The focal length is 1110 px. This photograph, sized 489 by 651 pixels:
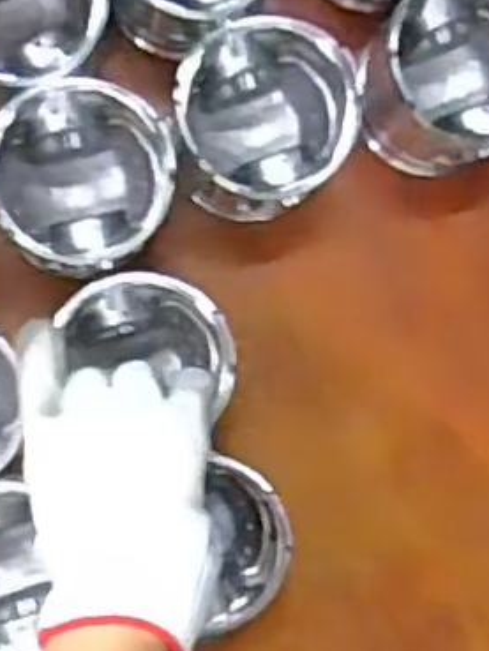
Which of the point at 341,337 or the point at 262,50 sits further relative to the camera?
the point at 341,337

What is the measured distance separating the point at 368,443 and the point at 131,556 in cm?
21.3

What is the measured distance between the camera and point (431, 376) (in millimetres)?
638

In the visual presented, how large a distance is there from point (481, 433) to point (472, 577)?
8.3 centimetres

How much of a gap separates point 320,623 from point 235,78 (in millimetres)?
307

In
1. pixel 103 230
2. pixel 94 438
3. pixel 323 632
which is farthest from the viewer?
pixel 323 632

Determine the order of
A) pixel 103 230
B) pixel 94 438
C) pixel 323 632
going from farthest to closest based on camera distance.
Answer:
pixel 323 632, pixel 103 230, pixel 94 438

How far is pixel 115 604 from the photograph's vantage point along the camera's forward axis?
0.46m

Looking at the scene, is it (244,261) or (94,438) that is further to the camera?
(244,261)

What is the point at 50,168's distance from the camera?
0.59 meters

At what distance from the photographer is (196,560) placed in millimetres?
466

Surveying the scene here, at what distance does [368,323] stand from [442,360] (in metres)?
0.05

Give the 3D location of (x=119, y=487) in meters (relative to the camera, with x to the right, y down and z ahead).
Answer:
(-0.054, 0.070, 0.477)

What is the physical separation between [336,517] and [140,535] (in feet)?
0.65

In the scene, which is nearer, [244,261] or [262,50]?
[262,50]

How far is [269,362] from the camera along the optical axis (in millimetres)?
644

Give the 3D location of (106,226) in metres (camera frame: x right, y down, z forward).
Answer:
(-0.069, -0.049, 0.558)

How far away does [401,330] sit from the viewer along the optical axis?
640 millimetres

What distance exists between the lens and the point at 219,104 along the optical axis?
58.9 cm

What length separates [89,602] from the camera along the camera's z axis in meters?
0.46

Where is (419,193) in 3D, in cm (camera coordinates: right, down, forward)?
(10.0, -7.6, 64.6)

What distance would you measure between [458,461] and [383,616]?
0.324 ft

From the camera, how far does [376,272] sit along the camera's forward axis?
643 millimetres
